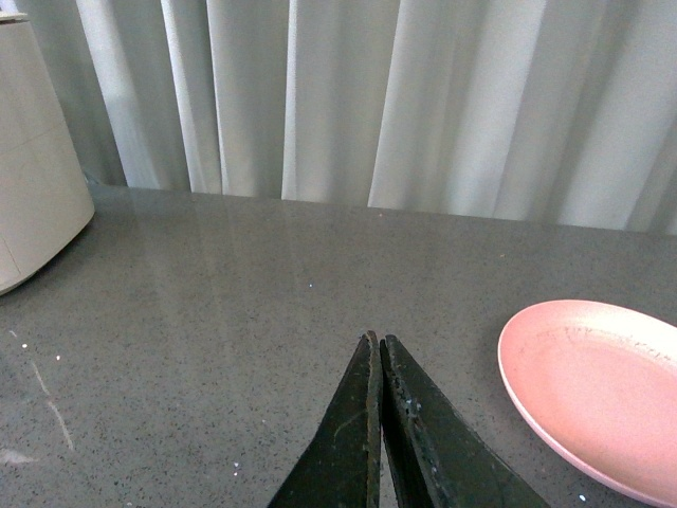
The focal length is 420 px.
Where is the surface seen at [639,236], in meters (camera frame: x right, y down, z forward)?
(0.468, -0.037, 0.648)

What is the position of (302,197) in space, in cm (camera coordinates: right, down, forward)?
(-6.2, -10.9, 73.8)

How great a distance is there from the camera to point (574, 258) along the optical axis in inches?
23.11

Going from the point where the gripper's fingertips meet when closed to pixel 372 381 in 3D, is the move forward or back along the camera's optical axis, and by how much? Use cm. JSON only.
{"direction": "back", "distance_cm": 2.2}

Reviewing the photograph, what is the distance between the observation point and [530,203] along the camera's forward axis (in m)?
0.673

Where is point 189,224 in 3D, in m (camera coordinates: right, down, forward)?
(-0.234, -0.056, 0.668)

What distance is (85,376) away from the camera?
15.82 inches

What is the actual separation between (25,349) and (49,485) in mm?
178

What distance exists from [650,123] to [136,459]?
0.720 meters

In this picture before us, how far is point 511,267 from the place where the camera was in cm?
56.7

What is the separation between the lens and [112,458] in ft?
1.076

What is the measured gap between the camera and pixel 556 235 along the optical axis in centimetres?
64.9

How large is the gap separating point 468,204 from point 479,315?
0.872 feet

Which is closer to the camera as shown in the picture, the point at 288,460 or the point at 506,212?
the point at 288,460

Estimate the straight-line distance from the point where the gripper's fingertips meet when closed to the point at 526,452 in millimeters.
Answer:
303

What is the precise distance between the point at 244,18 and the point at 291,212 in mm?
293

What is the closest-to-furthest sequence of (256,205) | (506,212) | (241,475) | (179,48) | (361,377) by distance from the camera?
(361,377)
(241,475)
(179,48)
(506,212)
(256,205)

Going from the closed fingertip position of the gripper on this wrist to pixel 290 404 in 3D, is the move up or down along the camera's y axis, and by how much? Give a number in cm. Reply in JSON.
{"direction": "down", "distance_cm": 10.7}

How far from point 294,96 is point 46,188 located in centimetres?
35.6

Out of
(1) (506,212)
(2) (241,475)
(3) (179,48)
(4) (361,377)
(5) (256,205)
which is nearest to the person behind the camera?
(4) (361,377)

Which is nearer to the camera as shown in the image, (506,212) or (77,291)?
(77,291)

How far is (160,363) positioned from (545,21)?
1.974 feet

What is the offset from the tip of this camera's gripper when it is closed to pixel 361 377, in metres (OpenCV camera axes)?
(-0.004, 0.001, -0.021)

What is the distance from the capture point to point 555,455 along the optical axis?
0.333 meters

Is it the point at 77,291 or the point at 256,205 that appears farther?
the point at 256,205

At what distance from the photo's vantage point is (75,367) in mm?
411

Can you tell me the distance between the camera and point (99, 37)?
63.5 cm
